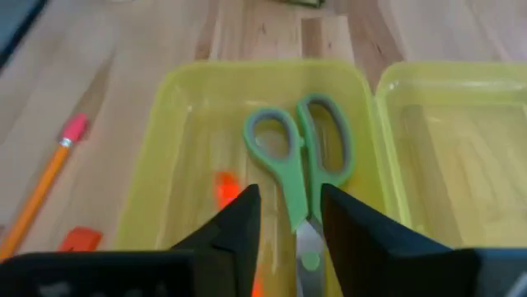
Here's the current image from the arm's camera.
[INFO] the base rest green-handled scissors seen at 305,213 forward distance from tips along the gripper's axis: 0.04 meters
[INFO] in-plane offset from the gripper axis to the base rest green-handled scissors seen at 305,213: right by 0.01 meters / down by 0.04 meters
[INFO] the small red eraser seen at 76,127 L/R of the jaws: left
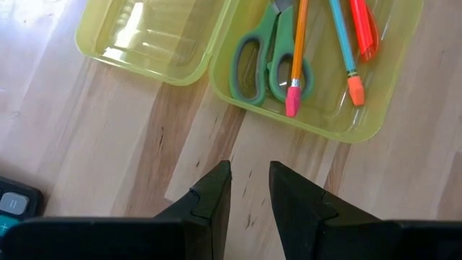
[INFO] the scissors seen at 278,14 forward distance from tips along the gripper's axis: 0.15 meters
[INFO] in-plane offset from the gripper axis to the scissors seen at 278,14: right by 0.03 meters / up by 0.08 meters
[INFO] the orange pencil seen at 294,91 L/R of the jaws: right
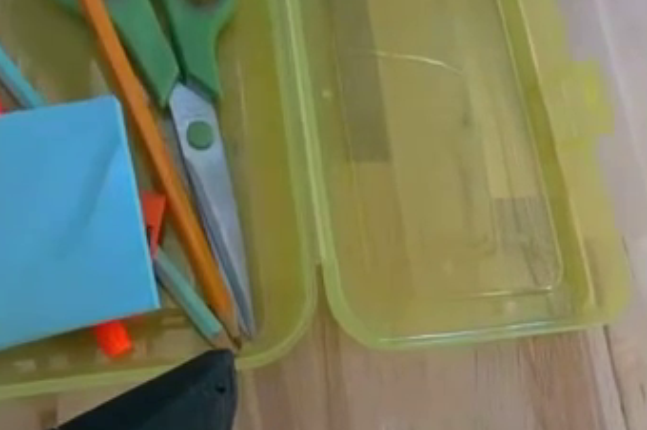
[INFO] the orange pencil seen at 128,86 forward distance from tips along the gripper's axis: 0.14 meters
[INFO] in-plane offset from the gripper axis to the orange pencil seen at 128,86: left by 0.12 meters / up by 0.04 meters
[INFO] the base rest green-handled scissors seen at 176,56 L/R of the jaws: left
